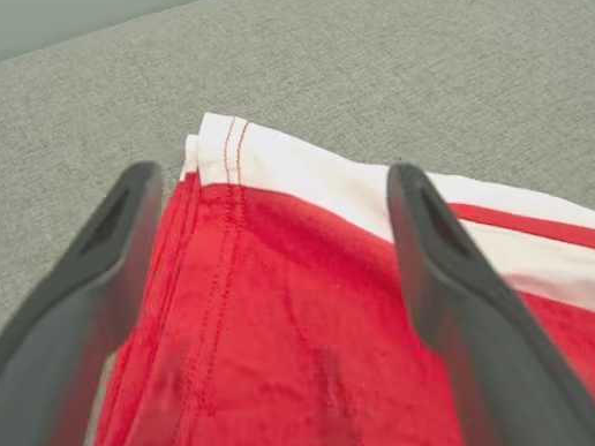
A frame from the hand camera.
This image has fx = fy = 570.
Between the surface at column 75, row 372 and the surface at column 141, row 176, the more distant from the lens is the surface at column 141, row 176.
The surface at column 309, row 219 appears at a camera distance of 19.1 centimetres.
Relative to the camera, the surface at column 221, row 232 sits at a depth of 20.0 centimetres.
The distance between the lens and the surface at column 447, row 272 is 8.0 centimetres.
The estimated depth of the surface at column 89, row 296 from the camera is 7.7 centimetres.
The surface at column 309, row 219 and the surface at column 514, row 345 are 12.3 centimetres apart.
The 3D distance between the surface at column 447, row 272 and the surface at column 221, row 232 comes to 12.9 centimetres.
